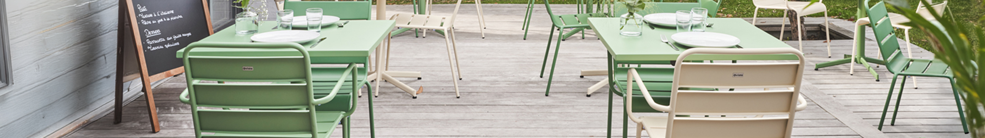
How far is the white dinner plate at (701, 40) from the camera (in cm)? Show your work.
Endpoints: (671, 39), (740, 40)
Actual size ≈ 22.8 cm
Apparent size = √((740 - 671)² + (40 - 39)²) = 69 px
Focal length ≈ 660 px
Depth = focal length × actual size / apparent size = 660 × 22.8 / 69 = 218.1 cm
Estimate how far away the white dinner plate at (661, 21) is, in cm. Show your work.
Endpoints: (643, 19), (676, 19)
Actual size ≈ 13.3 cm
Apparent size = 676 - 643 = 33 px
Depth = focal length × actual size / apparent size = 660 × 13.3 / 33 = 266.0 cm
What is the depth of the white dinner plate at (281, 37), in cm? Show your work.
Endpoints: (253, 35), (318, 37)
Actual size ≈ 21.9 cm
Apparent size = √((318 - 253)² + (37 - 35)²) = 65 px
Depth = focal length × actual size / apparent size = 660 × 21.9 / 65 = 222.4 cm
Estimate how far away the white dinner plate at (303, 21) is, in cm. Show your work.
Endpoints: (292, 22), (340, 20)
Actual size ≈ 19.3 cm
Apparent size = √((340 - 292)² + (22 - 20)²) = 48 px
Depth = focal length × actual size / apparent size = 660 × 19.3 / 48 = 265.4 cm
